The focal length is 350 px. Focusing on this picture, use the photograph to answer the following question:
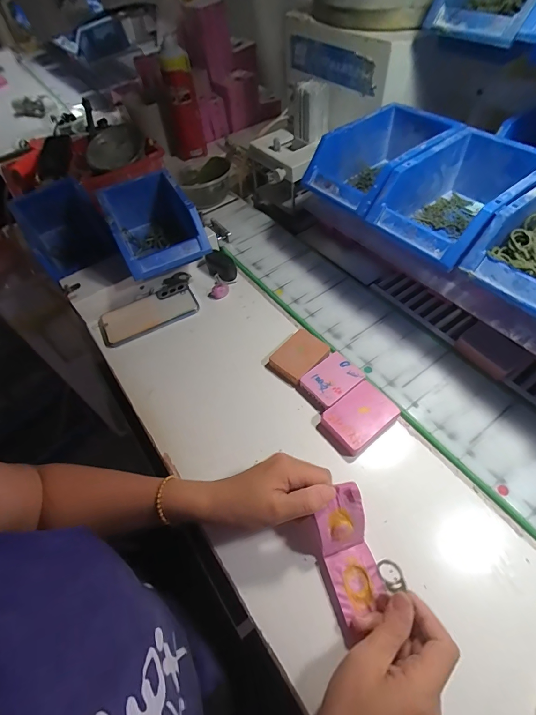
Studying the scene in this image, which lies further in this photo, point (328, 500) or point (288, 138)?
point (288, 138)

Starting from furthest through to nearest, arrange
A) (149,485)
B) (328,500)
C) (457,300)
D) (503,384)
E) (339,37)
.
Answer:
(339,37)
(503,384)
(457,300)
(149,485)
(328,500)

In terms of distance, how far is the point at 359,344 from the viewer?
483mm

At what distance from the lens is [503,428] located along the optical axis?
0.400m

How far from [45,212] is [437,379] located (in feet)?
2.421

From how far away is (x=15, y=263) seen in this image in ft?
2.557

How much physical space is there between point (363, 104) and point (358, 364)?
1.382 feet

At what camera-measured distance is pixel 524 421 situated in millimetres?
402

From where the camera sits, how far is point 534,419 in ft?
1.327

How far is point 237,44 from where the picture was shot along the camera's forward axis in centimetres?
100.6

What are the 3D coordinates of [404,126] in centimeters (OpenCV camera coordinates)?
(19.5, -33.2, 50.3)

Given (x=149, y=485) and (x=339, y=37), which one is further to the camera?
(x=339, y=37)

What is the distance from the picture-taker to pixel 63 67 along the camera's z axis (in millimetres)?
1632

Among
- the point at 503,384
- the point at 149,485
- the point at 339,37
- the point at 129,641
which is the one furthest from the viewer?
the point at 339,37

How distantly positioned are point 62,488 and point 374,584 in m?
0.315

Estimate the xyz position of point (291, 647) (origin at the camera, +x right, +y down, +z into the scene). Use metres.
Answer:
(0.021, 0.259, 0.312)

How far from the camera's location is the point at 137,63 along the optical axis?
38.29 inches

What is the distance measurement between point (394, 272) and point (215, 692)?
567mm

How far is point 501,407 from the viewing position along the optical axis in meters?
0.415

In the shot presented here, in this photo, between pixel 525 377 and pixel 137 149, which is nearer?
pixel 525 377

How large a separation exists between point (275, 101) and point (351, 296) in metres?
0.753

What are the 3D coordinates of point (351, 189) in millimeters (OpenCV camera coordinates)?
(106, -214, 446)

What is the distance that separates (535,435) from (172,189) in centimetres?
61.3
